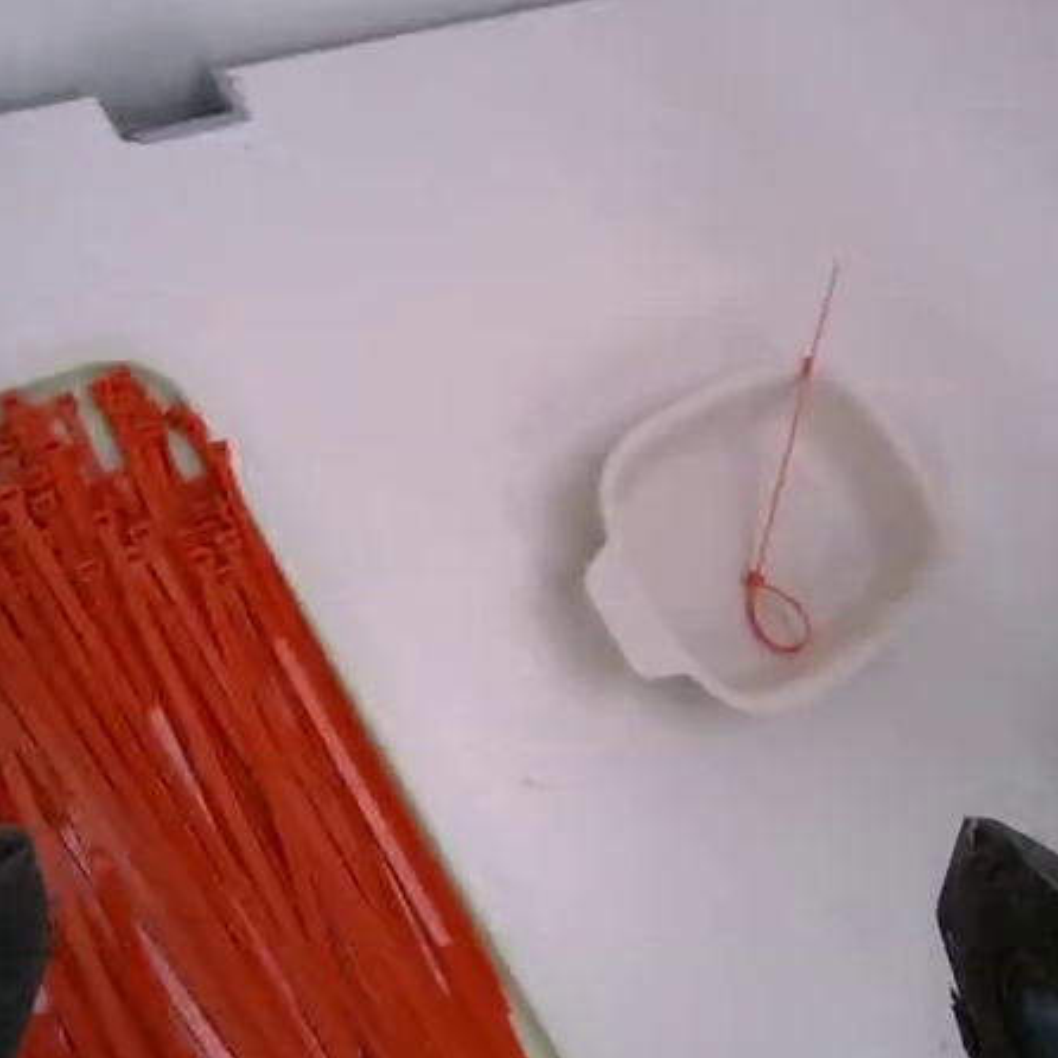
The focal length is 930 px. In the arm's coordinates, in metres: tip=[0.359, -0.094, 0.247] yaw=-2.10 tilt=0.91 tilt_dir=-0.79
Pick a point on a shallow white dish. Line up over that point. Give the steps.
Shallow white dish: at (686, 482)
Spot straight below the gripper: (261, 925)
Error right in the picture: about 0.195 m
Error up in the picture: about 0.210 m
Picture right, in the arm's axes = (cos(yaw), sin(yaw)) = (cos(-2.10), sin(-2.10)) = (-0.505, -0.863)
Picture up, in the arm's axes = (-sin(yaw), cos(yaw)) = (0.863, -0.505)
Move = error right * picture right + error up * picture up = 0.195 * (-0.505, -0.863) + 0.210 * (0.863, -0.505) = (0.083, -0.274) m
New position = tip + move = (0.359, -0.094) + (0.083, -0.274) = (0.442, -0.368) m
Distance to move = sqrt(0.083^2 + (-0.274)^2) = 0.286 m
Lined up before moving (within 0.02 m)? 0.286 >= 0.02, so no
